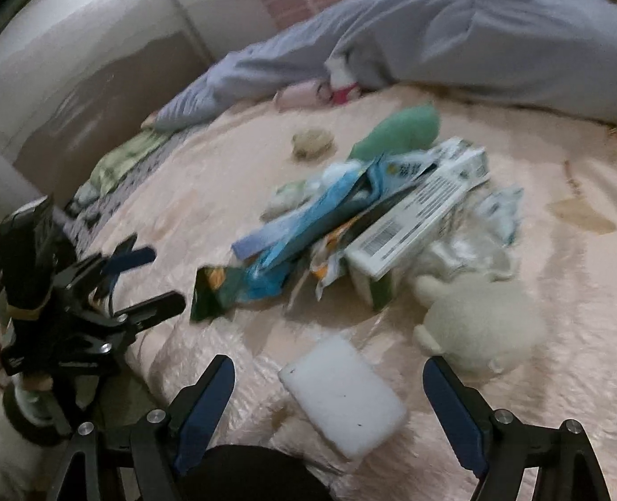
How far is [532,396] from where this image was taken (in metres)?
0.089

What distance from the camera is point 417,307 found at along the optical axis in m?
0.164

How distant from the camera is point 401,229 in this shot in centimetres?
15.5

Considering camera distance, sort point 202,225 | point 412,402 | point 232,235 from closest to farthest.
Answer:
point 412,402 < point 232,235 < point 202,225

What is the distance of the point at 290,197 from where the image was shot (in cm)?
26.6

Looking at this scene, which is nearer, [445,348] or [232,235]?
[445,348]

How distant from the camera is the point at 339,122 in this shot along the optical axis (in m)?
0.417

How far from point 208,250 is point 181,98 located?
1036 mm

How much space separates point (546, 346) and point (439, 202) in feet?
0.365

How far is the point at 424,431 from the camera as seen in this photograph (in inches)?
4.18

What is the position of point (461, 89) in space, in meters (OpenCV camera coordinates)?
(0.209, -0.238, 0.294)

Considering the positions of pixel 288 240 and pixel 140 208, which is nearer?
pixel 288 240

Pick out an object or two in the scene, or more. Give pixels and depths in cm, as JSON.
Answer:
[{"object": "white foam block", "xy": [344, 405], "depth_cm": 10.4}]

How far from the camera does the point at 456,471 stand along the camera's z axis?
84mm

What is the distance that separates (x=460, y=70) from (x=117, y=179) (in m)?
1.330

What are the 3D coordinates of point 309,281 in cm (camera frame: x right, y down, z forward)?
(0.1, 2.5, 22.2)

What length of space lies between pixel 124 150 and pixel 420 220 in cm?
146.3

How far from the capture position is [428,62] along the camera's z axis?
0.944ft
